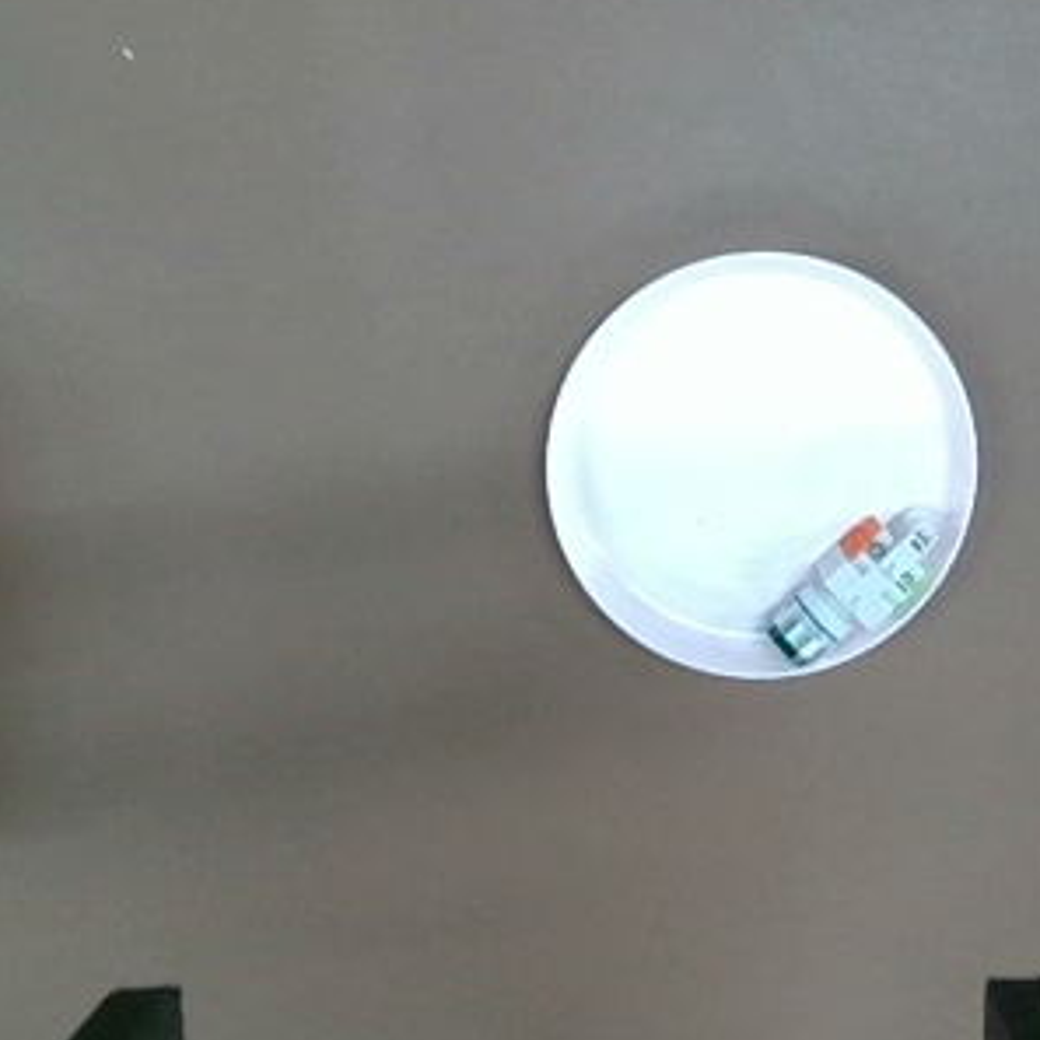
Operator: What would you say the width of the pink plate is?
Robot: Approx. 18.7 centimetres.
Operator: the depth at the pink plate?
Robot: Approx. 59.8 centimetres.
